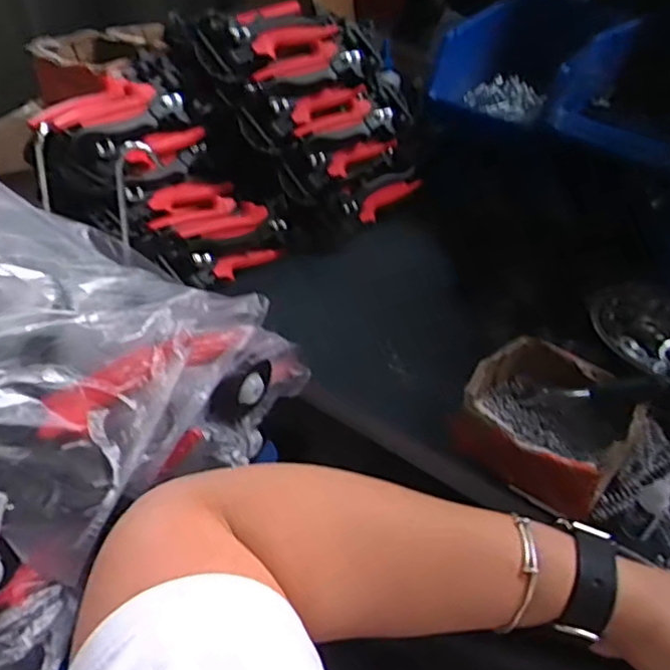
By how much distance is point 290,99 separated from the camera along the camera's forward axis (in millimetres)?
868

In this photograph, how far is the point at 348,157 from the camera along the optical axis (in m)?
0.93

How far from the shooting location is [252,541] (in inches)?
11.88

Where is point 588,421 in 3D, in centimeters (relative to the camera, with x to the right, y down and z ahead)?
(26.7, 9.1, 66.7)

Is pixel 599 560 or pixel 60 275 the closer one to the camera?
pixel 599 560

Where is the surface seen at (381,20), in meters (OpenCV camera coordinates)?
(0.093, -0.631, 1.266)

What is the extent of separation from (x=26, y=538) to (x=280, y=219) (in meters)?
0.55

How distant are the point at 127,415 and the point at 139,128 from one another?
43.1 centimetres

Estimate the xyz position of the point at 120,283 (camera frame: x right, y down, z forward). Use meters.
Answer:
(-0.205, -0.049, 0.602)

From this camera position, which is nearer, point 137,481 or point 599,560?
point 599,560

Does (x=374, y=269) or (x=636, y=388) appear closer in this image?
(x=636, y=388)

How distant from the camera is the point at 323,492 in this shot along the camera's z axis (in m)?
0.32

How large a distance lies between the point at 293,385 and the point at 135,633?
50.3 cm

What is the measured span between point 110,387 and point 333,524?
0.26m

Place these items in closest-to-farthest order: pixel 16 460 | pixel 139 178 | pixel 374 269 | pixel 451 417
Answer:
1. pixel 16 460
2. pixel 451 417
3. pixel 139 178
4. pixel 374 269

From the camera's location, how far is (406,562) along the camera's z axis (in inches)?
12.49

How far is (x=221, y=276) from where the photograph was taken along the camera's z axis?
2.779 ft

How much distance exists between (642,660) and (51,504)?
15.21 inches

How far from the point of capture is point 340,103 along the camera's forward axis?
0.91m

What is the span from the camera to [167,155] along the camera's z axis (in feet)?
2.76

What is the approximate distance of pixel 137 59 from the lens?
0.83 metres

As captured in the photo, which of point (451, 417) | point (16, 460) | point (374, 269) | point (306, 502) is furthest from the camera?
point (374, 269)

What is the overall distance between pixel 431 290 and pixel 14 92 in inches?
47.03
